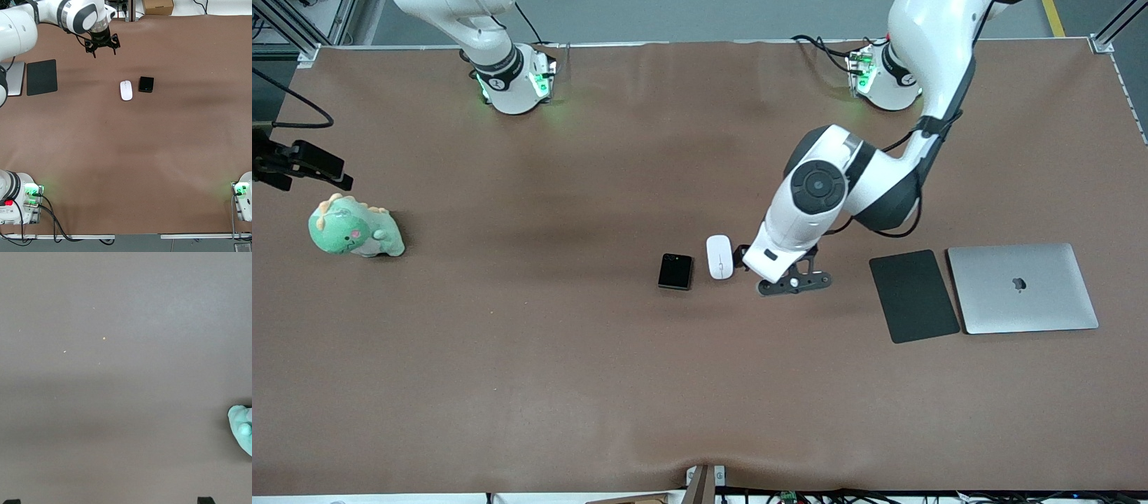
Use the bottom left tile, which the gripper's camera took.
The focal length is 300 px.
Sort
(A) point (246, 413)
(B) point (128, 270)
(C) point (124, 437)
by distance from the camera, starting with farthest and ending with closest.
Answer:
(C) point (124, 437), (B) point (128, 270), (A) point (246, 413)

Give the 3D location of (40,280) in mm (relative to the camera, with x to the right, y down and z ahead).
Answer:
(-162, -185, 578)

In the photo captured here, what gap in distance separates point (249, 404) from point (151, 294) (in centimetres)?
28.8

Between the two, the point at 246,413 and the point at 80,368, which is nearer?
the point at 246,413

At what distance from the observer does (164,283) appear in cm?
56.7

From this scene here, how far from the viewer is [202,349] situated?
57.8 centimetres

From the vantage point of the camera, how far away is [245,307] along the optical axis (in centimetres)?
56.3

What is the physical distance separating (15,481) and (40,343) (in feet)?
1.00

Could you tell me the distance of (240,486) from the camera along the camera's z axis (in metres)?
0.61

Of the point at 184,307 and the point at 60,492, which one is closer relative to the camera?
the point at 184,307

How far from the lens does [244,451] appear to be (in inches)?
23.58

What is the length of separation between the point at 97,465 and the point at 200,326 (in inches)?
13.83

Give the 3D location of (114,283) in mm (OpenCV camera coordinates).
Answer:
(-22, -177, 572)

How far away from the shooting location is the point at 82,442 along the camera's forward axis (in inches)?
24.21

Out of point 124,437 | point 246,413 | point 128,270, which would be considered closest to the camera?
point 246,413

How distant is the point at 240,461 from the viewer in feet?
1.98

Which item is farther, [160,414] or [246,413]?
[160,414]

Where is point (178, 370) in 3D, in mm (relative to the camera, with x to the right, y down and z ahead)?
(103, -14, 586)

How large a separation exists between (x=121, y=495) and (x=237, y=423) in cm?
28.5

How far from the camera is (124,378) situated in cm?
59.4

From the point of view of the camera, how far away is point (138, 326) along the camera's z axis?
58.0cm

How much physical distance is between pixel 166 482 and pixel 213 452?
0.12 m

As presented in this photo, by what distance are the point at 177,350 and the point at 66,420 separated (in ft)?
0.87
